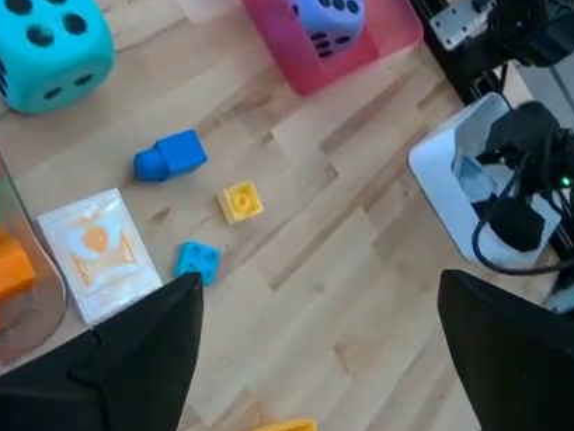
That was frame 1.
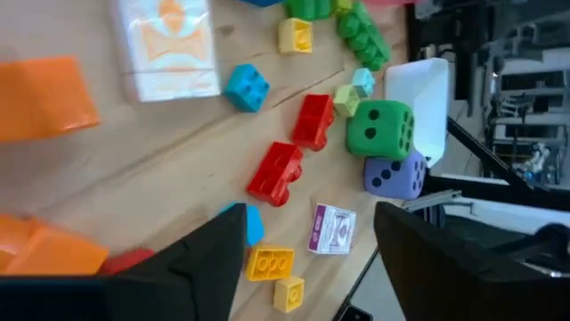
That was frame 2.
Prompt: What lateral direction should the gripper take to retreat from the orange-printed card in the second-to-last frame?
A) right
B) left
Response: A) right

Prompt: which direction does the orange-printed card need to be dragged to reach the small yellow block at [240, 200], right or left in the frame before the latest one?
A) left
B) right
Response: B) right

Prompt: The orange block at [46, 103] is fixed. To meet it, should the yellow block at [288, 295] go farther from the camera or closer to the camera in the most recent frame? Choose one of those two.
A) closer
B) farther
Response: A) closer

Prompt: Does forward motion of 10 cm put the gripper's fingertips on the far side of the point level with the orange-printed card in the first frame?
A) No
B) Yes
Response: A) No

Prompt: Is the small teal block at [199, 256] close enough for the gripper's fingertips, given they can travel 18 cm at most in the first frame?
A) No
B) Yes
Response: A) No

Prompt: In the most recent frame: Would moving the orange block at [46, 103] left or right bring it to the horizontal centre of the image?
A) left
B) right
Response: B) right

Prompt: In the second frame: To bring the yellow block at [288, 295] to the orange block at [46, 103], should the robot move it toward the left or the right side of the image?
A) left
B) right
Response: A) left

